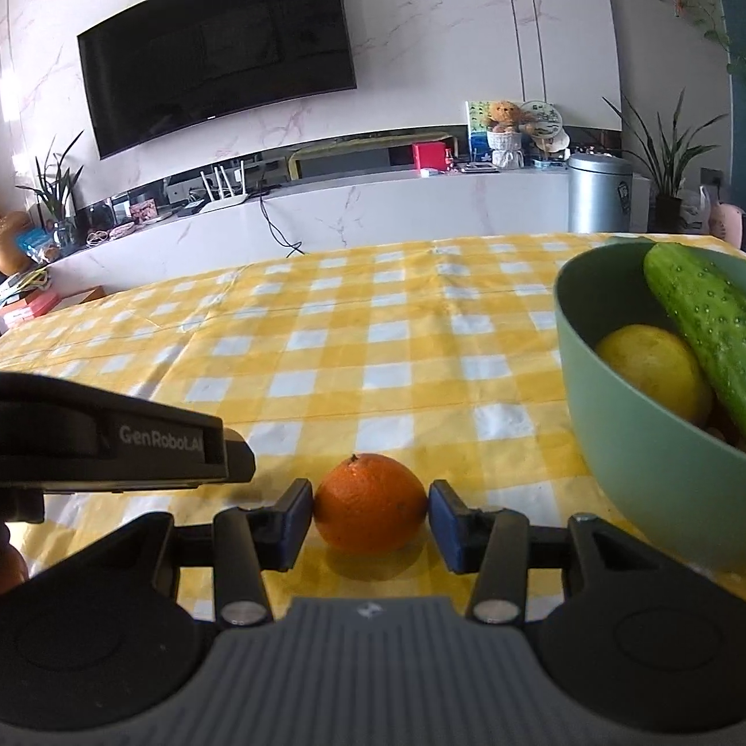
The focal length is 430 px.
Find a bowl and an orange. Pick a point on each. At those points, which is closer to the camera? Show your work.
Bowl: pixel (680, 494), depth ≈ 10.3 cm
Orange: pixel (369, 502), depth ≈ 12.8 cm
Comparison: 10.3 < 12.8
Closer to the camera: bowl
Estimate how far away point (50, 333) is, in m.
0.462
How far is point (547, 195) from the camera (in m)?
1.478
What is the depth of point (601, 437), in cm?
13.7
